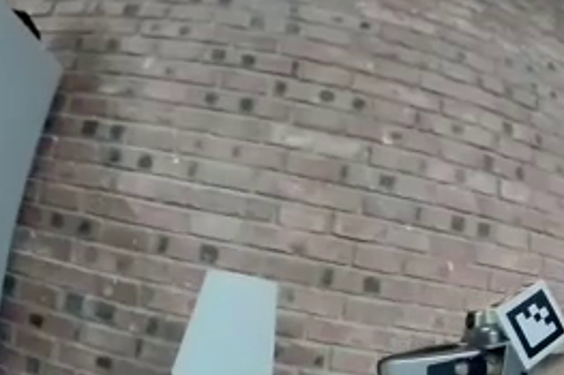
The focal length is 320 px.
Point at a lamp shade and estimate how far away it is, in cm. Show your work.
Position in the image: (228, 331)
Opposite edges: (186, 328), (276, 336)
Apparent size = √((276 − 186)² + (336 − 328)²) = 90 px
Actual size ≈ 13.4 cm
Depth = focal length × actual size ÷ apparent size = 320 × 13.4 ÷ 90 = 47.6 cm
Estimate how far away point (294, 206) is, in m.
0.696
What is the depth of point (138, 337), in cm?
67.2
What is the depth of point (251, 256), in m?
0.686
